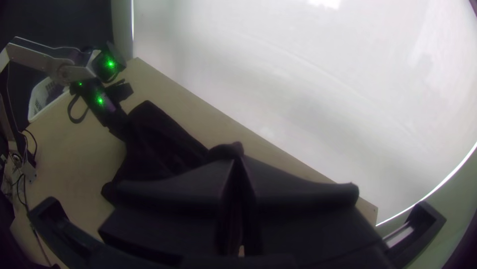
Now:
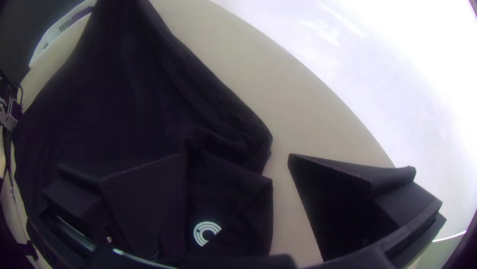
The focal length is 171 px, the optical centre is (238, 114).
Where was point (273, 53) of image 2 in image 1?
[216, 116]
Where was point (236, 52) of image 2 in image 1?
[195, 119]
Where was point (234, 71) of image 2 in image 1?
[196, 131]
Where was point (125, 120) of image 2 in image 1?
[143, 163]
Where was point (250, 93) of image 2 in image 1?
[206, 142]
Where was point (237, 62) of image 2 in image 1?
[196, 126]
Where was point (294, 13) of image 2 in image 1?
[229, 83]
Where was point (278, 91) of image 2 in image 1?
[221, 138]
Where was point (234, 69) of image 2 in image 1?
[196, 130]
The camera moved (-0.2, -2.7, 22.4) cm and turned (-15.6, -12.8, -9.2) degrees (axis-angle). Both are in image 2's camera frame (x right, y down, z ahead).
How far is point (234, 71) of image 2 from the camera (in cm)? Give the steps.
In image 1: (196, 131)
Lens distortion: small
With the camera's turn undone = (196, 131) rotated by (15.6, 12.8, 9.2) degrees = (236, 80)
Disparity in y = 80 - 71 = 9 px, too small to triangulate
Depth by eye: about 26.6 cm
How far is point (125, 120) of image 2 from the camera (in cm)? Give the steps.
In image 1: (143, 163)
Lens distortion: too large to triangulate
Depth by eye: about 19.3 cm
